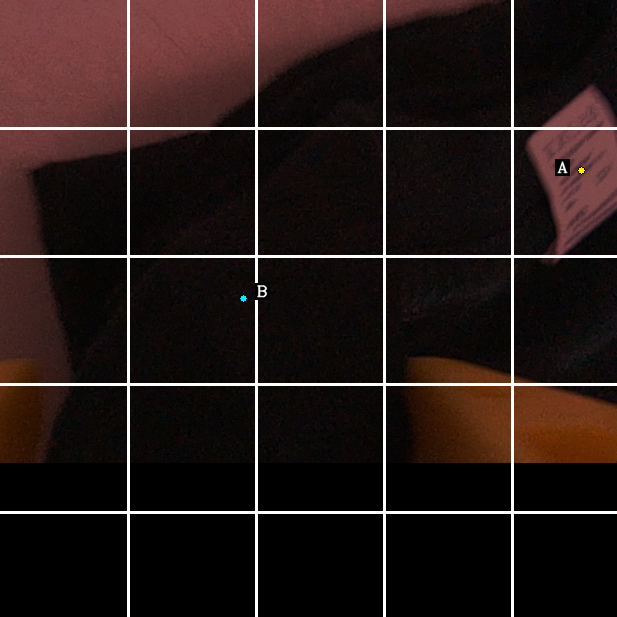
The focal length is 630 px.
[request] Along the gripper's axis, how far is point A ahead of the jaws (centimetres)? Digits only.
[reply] 4.1
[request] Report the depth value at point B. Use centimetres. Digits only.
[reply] 8.0
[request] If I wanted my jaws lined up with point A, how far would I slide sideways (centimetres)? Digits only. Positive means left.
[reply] -7.1
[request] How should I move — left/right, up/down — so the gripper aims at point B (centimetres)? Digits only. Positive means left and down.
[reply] (-0.3, -2.1)
